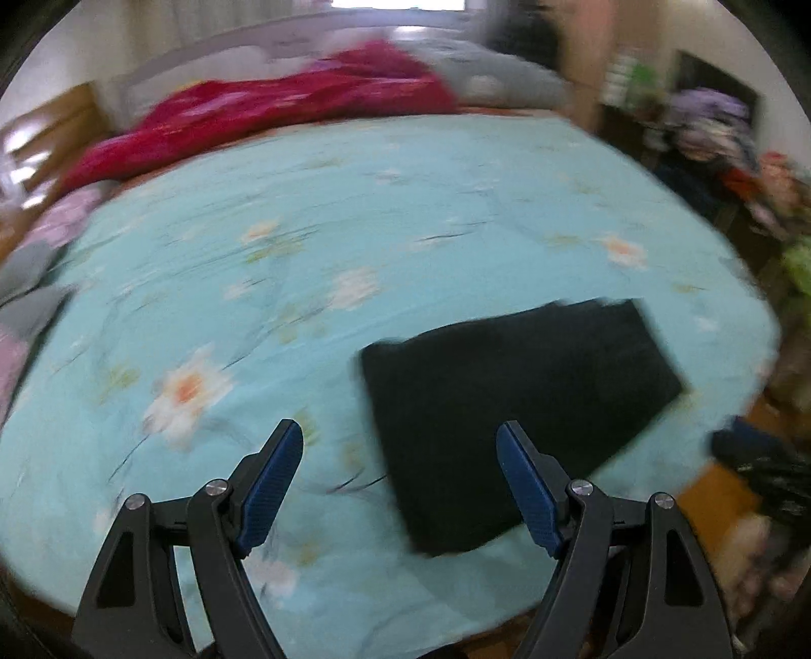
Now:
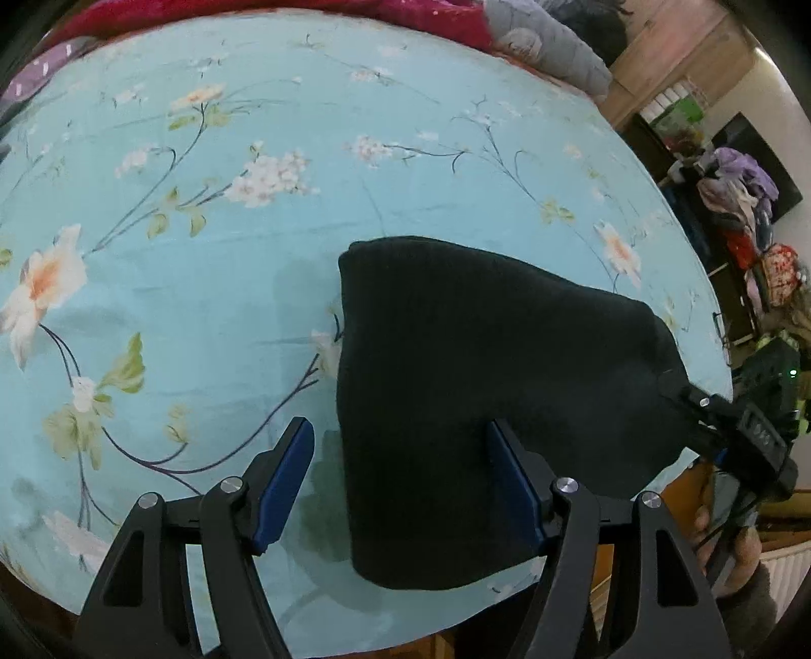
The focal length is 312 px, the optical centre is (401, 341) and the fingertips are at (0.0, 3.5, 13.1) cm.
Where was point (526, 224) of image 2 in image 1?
[538, 263]
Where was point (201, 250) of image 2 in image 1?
[330, 346]
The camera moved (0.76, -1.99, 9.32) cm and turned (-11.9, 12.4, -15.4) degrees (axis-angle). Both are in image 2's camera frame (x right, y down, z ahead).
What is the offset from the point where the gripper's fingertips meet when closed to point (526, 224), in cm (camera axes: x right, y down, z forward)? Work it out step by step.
In image 1: (538, 263)
Lens distortion: too large to triangulate
Estimated depth ≈ 25.3 cm
Right of the camera ≈ 11.3 cm
Down from the camera ≈ -10.5 cm
Offset = (right, down, depth) − fingertips = (11.3, -10.5, 25.3) − (0.0, 3.5, 13.1) = (11.3, -14.0, 12.2) cm
Is that point where the fingertips would close? no
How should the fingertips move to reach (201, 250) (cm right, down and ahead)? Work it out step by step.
In image 1: (330, 346)
Lens distortion: too large to triangulate
Estimated depth ≈ 15.2 cm
Right of the camera ≈ -11.9 cm
Down from the camera ≈ -5.4 cm
Offset = (right, down, depth) − fingertips = (-11.9, -5.4, 15.2) − (0.0, 3.5, 13.1) = (-11.9, -8.9, 2.1) cm
Is that point where the fingertips would close? no
